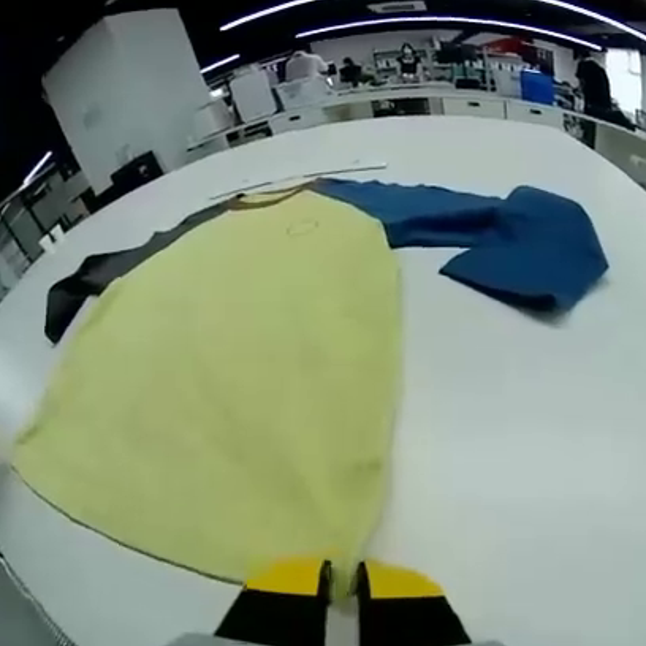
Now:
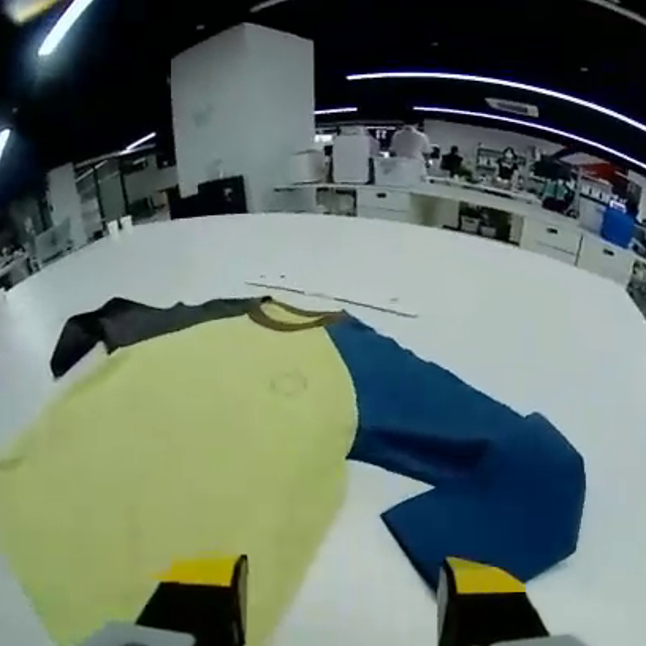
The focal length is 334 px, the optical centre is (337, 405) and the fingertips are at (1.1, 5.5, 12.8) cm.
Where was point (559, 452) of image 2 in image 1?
[558, 203]
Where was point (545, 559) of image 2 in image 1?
[586, 277]
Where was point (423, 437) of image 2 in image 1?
[440, 217]
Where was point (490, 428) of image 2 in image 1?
[490, 206]
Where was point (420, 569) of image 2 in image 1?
[496, 295]
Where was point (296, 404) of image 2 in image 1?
[317, 236]
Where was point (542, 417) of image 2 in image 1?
[529, 186]
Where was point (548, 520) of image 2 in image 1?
[574, 245]
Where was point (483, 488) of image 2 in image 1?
[510, 236]
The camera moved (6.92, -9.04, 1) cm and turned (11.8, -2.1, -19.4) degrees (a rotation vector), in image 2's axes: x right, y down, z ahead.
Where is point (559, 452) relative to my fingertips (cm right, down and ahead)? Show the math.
Same point in image 1: (558, 203)
Lens distortion: too large to triangulate
Depth by eye ≈ 19.5 cm
Right of the camera ≈ 15.5 cm
Down from the camera ≈ 3.2 cm
From the fingertips = (right, down, depth) − fingertips = (15.5, 3.2, 19.5) − (1.1, 5.5, 12.8) = (14.4, -2.3, 6.7) cm
Would closing now pinch that exact spot? no
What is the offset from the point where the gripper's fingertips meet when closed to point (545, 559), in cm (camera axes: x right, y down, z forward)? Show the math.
Same point in image 1: (586, 277)
Lens distortion: too large to triangulate
Depth by eye ≈ 16.6 cm
Right of the camera ≈ 13.2 cm
Down from the camera ≈ 9.8 cm
From the fingertips = (right, down, depth) − fingertips = (13.2, 9.8, 16.6) − (1.1, 5.5, 12.8) = (12.1, 4.3, 3.8) cm
Would closing now pinch that exact spot? no
